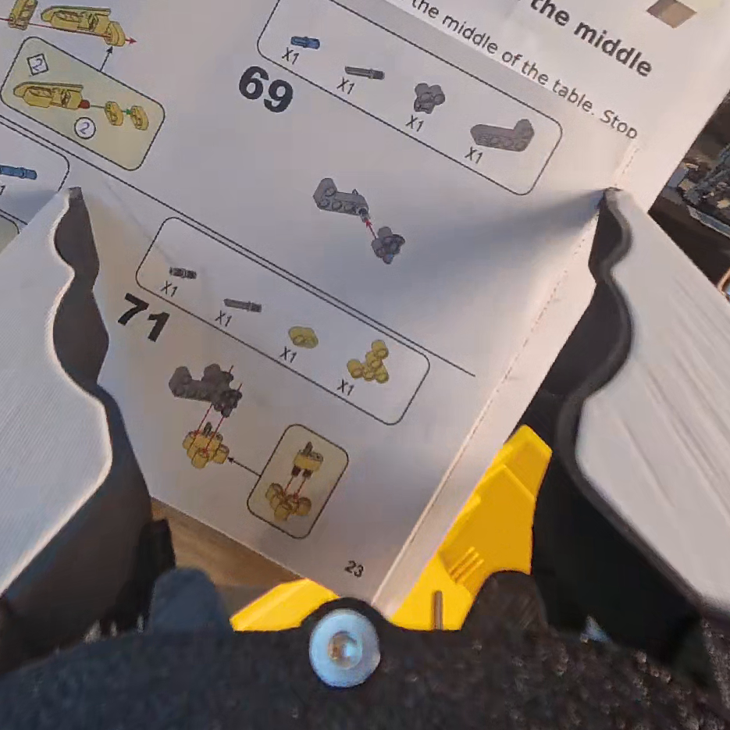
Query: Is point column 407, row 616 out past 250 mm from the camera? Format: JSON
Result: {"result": true}
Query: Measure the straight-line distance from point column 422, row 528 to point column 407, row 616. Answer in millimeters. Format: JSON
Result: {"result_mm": 222}
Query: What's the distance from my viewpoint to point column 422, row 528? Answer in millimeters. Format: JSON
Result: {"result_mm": 159}
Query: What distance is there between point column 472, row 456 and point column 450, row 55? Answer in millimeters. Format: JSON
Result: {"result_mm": 92}
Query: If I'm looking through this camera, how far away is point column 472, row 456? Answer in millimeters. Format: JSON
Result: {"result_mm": 154}
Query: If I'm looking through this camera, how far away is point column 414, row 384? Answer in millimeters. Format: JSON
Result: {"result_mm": 148}
